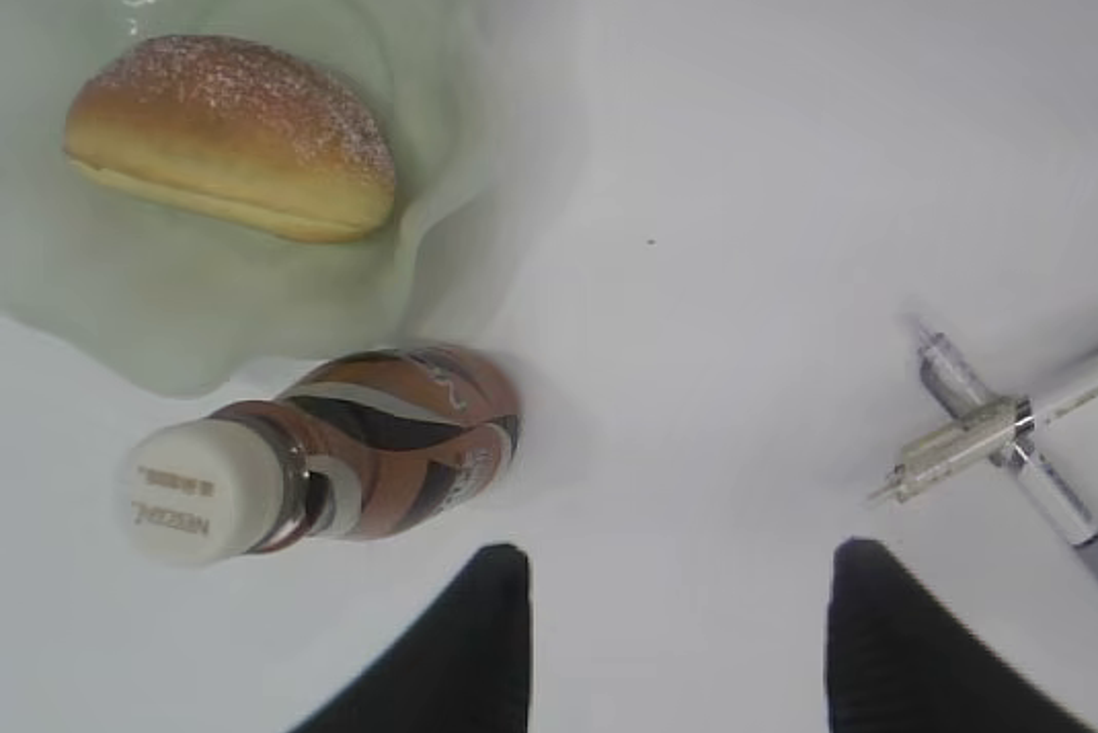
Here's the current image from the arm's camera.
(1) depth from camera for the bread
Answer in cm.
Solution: Looks like 32.6cm.
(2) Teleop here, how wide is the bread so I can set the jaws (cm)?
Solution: About 5.9cm, judging by the image.
